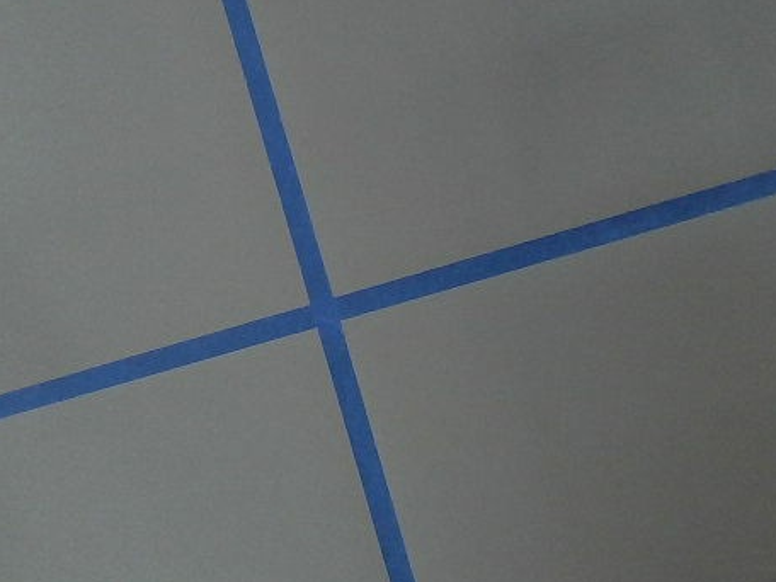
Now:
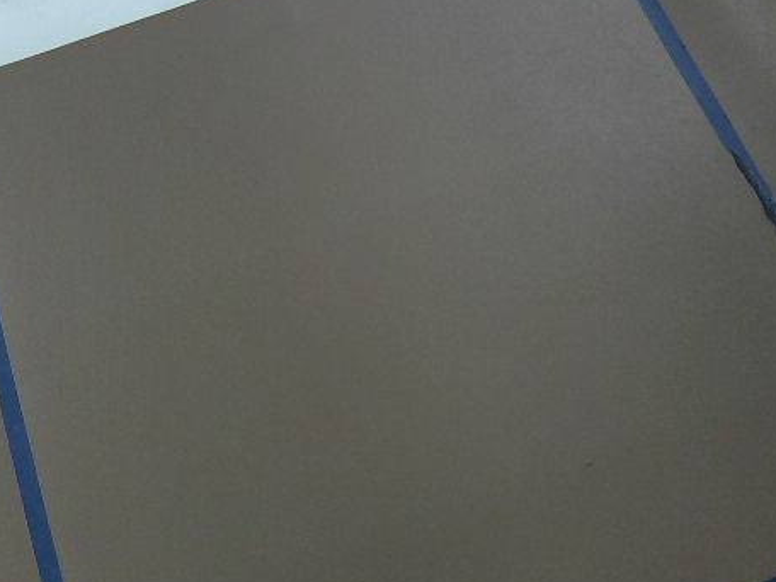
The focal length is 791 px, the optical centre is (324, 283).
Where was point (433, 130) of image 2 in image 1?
out of view
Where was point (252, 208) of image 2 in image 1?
out of view
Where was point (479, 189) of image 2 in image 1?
out of view
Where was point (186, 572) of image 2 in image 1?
[396, 46]
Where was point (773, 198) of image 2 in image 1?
out of view
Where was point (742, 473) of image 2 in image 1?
out of view
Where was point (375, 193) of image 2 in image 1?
out of view
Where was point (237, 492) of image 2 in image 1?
out of view
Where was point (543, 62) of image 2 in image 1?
out of view
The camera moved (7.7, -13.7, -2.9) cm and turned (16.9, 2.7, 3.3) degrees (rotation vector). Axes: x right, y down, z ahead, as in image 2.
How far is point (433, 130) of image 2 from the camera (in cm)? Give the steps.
In image 1: out of view, so can't triangulate
Depth: about 43.6 cm
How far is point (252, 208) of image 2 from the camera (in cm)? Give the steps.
In image 1: out of view, so can't triangulate
Depth: about 42.8 cm
